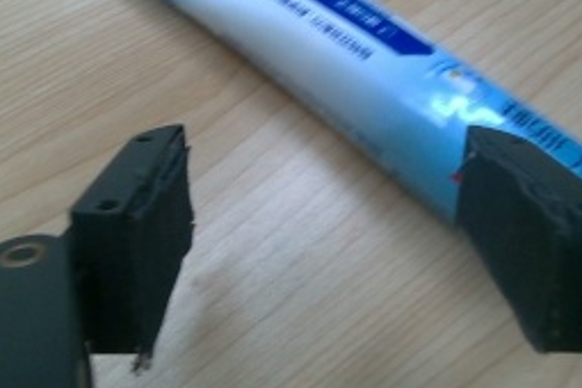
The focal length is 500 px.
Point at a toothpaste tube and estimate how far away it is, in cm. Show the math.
Position in the image: (400, 94)
Edges: (342, 132), (413, 31)
Apparent size = √((413 - 342)² + (132 - 31)²) = 123 px
Real size ≈ 3.6 cm
Depth = focal length · real size / apparent size = 500 · 3.6 / 123 = 14.6 cm
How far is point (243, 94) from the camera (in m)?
0.17
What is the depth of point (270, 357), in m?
0.13
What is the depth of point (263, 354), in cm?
13.3
